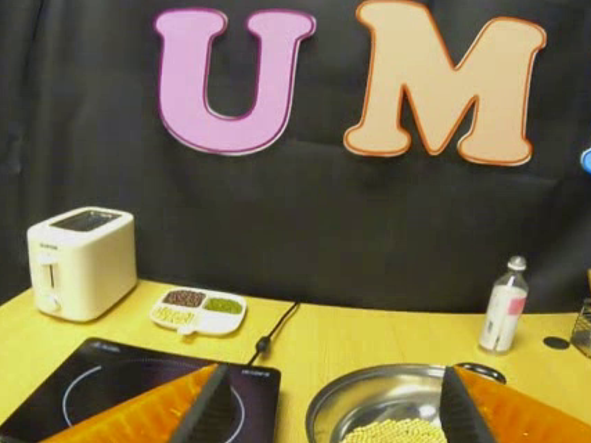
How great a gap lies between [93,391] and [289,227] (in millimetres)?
501

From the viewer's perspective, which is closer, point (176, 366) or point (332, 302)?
point (176, 366)

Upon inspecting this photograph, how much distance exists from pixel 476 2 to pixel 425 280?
60.5 cm

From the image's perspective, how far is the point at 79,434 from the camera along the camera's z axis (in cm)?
9.7

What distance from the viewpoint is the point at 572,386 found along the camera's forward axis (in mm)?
541

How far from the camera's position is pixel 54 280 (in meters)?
0.635

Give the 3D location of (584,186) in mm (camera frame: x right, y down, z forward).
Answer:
(553, -66, 717)

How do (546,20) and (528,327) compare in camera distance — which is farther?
(528,327)

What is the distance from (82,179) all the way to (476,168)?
2.595 feet

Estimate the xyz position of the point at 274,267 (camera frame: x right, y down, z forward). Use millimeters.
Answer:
(-42, 104, 863)

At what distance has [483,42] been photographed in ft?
2.180

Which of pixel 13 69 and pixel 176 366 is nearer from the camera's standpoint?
pixel 176 366

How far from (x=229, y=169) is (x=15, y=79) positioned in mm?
530

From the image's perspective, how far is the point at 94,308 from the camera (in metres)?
0.685

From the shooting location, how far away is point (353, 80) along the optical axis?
2.398 feet

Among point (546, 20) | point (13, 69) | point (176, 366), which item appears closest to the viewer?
point (176, 366)

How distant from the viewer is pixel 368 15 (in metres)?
0.680

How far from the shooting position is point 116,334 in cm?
65.9

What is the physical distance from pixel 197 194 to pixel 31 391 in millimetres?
519

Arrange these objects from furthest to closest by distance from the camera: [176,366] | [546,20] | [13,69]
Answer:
[13,69]
[546,20]
[176,366]

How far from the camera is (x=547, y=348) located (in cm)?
67.3

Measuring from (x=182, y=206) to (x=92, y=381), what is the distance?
47.3cm

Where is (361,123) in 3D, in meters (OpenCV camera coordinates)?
(0.113, -0.190, 0.738)
